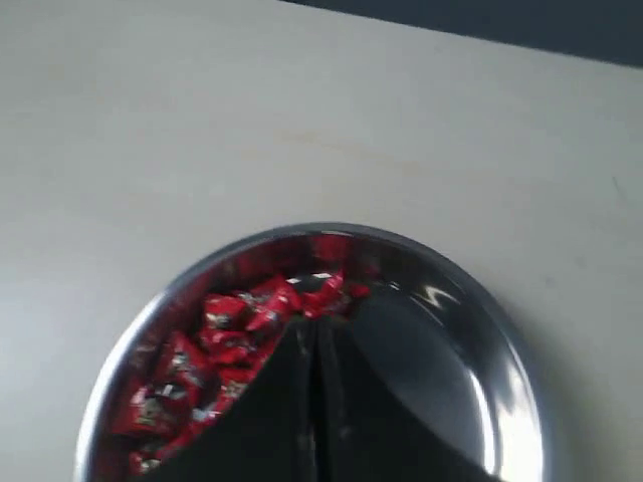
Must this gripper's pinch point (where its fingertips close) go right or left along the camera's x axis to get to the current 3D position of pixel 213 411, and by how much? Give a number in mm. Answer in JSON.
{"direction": "left", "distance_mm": 58}

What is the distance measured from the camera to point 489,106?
0.395 m

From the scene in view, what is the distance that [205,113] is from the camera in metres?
0.421

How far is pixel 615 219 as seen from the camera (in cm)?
32.9

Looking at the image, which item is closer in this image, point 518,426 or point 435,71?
point 518,426

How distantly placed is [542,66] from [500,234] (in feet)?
0.565

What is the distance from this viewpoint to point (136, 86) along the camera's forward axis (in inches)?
17.69

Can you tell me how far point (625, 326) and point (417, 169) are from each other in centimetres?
16.5

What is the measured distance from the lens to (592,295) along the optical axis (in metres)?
0.302

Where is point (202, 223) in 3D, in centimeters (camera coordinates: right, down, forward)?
(-8.5, 0.1, 35.9)

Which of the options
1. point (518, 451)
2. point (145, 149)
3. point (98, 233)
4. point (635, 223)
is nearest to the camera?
point (518, 451)

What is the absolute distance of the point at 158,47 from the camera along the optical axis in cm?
47.8

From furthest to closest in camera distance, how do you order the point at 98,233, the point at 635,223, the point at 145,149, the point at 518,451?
the point at 145,149, the point at 98,233, the point at 635,223, the point at 518,451

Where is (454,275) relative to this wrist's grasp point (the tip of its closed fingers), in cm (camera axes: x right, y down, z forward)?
(7.7, -0.2, 16.0)

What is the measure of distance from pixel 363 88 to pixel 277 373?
1.194 ft

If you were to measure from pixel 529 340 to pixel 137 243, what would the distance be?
0.266 m

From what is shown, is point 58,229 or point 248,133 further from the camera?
point 248,133

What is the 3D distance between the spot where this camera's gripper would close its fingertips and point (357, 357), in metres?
0.027

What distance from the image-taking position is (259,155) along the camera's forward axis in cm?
39.1

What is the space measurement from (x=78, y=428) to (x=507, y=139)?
0.345 m

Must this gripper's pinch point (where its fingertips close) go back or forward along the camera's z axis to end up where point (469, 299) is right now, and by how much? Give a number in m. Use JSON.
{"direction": "forward", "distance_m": 0.156}

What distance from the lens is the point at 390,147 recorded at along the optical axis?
0.383 m

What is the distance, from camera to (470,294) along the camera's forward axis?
0.274m

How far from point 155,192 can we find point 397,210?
18.3cm

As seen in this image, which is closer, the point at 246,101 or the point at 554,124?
the point at 554,124

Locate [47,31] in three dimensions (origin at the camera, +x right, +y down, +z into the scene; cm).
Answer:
(-27.7, -19.4, 50.9)

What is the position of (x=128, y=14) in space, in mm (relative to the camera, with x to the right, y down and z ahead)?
(-196, -213, 512)
